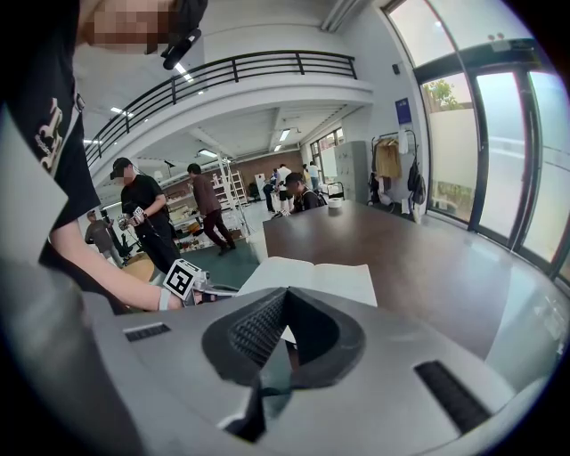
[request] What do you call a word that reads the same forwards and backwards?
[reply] A palindrome
[request] How far off is pixel column 224, row 112 from whoever took this picture? Give it in feet. Return JSON.
[reply] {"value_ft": 6}
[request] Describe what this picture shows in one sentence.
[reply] A fisheye view over a gripper shows a person in a black T-shirt at a brown table, with several other people around a large workshop-like room with a railed upper level.
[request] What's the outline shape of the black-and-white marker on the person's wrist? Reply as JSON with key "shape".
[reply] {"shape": "square"}
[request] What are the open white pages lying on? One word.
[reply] Table
